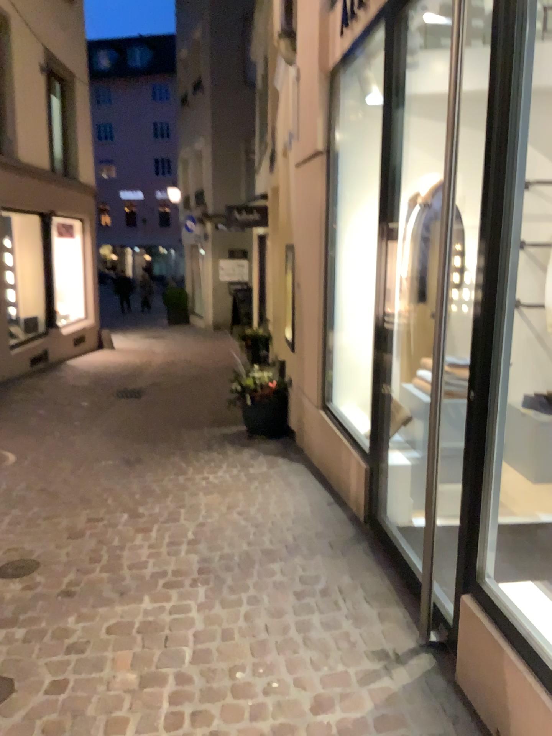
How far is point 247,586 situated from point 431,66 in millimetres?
3167

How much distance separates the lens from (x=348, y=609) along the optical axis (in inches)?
98.2

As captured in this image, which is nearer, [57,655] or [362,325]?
[57,655]

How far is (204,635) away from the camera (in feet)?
7.70

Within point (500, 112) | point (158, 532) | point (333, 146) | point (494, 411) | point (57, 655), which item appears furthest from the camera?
point (333, 146)

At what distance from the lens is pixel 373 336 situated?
3145 mm

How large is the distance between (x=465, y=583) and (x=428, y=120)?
9.56ft

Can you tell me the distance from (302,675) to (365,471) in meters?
1.26

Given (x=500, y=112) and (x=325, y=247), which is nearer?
(x=500, y=112)

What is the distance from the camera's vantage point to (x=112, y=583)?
2.75 meters

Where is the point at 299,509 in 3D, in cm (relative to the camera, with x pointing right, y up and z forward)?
(14, -86, 357)

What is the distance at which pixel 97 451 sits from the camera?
15.8 feet

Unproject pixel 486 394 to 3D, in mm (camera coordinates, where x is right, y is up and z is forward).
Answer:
(635, -102, 1854)

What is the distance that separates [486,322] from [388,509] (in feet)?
5.54

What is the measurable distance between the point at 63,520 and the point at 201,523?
811 millimetres

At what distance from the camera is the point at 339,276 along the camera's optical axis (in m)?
4.28

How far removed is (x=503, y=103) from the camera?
5.60 feet

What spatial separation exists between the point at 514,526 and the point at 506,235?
2126mm

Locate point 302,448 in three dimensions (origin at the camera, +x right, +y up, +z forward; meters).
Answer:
(0.20, -0.65, 4.51)

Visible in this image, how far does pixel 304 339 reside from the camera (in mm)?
4234

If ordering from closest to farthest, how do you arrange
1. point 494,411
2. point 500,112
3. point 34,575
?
point 500,112
point 494,411
point 34,575

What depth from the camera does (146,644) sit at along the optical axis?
7.55ft

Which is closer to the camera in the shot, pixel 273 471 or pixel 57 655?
pixel 57 655
